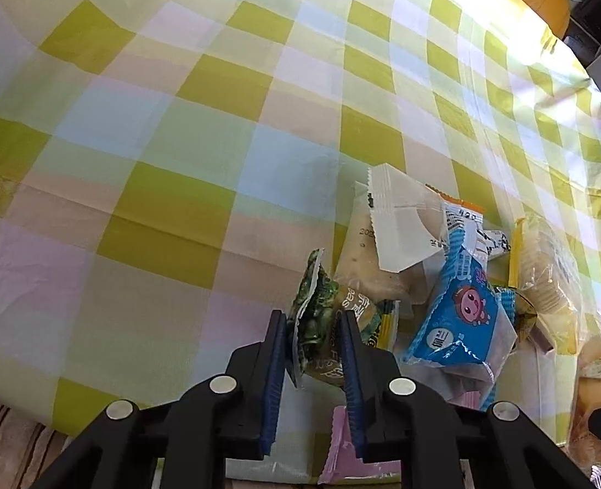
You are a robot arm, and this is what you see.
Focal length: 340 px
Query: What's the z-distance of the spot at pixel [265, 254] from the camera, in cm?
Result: 16.5cm
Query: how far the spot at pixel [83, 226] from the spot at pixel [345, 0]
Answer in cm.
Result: 38.4cm
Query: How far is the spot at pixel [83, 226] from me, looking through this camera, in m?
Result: 0.133m
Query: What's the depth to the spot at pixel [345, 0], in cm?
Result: 33.3cm
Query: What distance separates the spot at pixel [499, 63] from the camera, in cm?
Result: 41.7cm
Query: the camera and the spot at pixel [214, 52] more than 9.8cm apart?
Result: yes
